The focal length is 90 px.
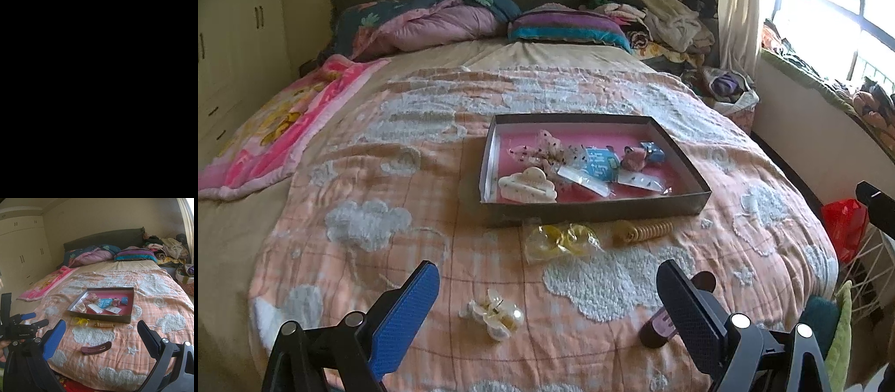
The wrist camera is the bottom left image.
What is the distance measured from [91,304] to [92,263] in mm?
1193

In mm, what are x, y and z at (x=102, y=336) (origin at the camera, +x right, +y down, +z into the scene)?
(20, 154, 319)

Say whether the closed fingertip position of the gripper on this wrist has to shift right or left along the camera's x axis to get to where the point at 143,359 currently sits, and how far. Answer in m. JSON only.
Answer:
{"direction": "right", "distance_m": 0.131}

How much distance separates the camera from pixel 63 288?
0.82 m

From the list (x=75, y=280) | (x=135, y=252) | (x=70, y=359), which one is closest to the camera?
(x=70, y=359)

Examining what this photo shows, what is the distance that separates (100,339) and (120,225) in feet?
7.96

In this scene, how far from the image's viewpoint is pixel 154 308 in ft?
1.15

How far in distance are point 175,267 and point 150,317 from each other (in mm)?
1603

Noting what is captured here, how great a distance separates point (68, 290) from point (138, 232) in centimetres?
202.1

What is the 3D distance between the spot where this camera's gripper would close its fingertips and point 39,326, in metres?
0.17

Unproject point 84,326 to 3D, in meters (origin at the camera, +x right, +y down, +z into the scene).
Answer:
(-0.054, 0.134, 0.376)

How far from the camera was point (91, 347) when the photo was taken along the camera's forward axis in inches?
10.83

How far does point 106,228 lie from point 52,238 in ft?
5.82

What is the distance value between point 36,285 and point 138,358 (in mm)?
1497

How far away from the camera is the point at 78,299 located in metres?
0.52

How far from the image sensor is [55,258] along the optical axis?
2.71 m

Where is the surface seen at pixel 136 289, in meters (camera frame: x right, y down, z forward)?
(0.236, -0.032, 0.517)

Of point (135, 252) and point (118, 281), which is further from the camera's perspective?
point (135, 252)

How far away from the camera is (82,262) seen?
4.904 feet

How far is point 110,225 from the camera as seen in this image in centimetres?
180.9

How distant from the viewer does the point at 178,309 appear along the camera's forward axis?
29.4cm

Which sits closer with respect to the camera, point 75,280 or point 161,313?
point 161,313

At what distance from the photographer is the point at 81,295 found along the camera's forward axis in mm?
554

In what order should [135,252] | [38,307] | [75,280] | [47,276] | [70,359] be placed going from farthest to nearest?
[47,276] → [135,252] → [75,280] → [38,307] → [70,359]

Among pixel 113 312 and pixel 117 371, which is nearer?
pixel 117 371

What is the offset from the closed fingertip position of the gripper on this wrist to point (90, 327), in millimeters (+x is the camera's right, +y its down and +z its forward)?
(-36, 99, 235)

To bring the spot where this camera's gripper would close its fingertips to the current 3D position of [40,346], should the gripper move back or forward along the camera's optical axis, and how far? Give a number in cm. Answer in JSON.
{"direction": "back", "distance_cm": 6.6}
